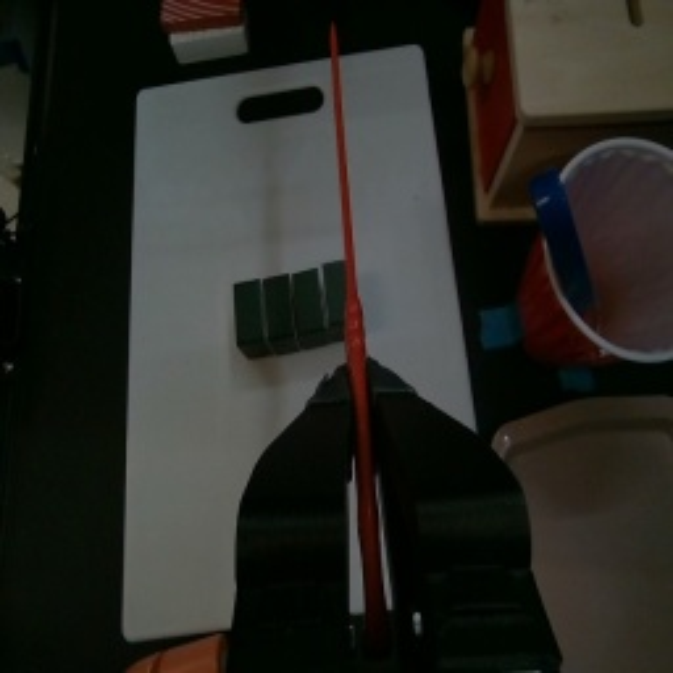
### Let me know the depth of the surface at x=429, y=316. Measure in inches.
That's 12.8 in.

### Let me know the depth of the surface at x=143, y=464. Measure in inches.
That's 12.5 in.

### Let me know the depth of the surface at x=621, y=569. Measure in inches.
That's 11.1 in.

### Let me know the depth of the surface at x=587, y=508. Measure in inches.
That's 11.5 in.

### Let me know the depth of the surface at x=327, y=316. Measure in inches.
That's 11.4 in.

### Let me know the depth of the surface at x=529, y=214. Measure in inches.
That's 13.0 in.

